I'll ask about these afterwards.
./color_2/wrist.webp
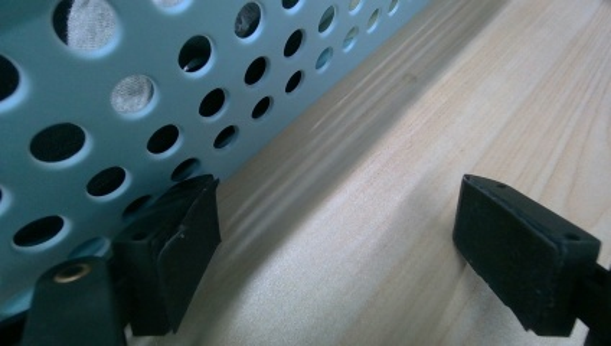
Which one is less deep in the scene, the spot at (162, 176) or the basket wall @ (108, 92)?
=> The basket wall @ (108, 92)
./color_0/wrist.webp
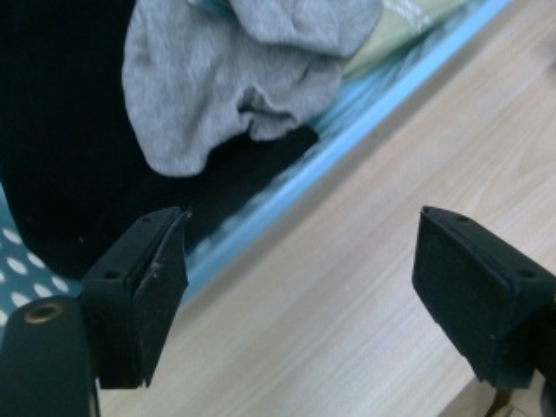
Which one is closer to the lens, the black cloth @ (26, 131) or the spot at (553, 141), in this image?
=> The black cloth @ (26, 131)
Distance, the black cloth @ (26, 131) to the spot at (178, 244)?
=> 128 mm
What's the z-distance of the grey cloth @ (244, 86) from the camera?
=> 183 mm
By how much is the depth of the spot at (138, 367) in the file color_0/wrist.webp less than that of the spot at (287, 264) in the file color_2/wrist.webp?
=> 30 mm
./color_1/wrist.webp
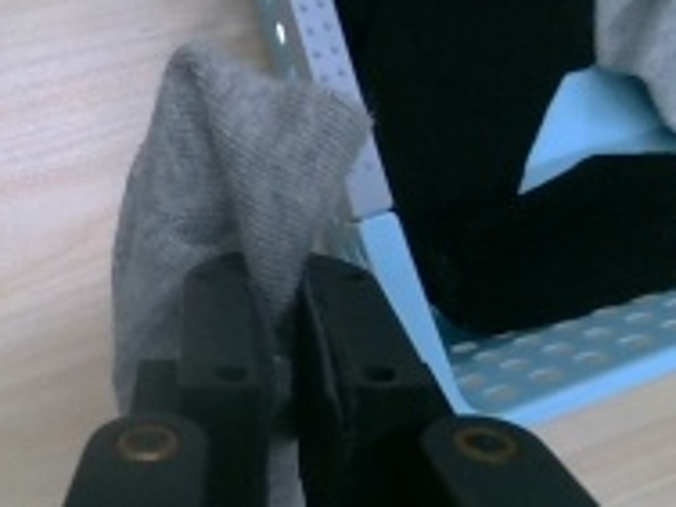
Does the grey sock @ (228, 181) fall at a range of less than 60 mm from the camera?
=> No
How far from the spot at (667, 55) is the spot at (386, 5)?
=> 103 mm
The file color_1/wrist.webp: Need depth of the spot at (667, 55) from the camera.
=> 298 mm
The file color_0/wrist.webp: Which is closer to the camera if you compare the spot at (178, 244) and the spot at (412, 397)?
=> The spot at (178, 244)
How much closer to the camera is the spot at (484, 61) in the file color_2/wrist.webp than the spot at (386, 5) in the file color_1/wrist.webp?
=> 126 mm
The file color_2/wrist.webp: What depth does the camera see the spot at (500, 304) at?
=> 94 mm
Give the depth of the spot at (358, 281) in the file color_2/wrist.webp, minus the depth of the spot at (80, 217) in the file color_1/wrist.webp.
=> -159 mm
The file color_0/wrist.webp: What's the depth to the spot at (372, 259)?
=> 220 mm
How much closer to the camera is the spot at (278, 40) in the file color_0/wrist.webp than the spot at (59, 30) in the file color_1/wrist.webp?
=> 71 mm
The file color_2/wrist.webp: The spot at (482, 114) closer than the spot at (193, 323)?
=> No
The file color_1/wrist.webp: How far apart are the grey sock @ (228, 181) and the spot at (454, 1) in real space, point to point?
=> 200 mm
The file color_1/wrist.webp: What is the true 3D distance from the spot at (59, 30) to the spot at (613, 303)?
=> 208 mm
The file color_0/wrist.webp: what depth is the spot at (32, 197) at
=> 163 mm
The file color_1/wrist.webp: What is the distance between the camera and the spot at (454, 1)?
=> 284 mm
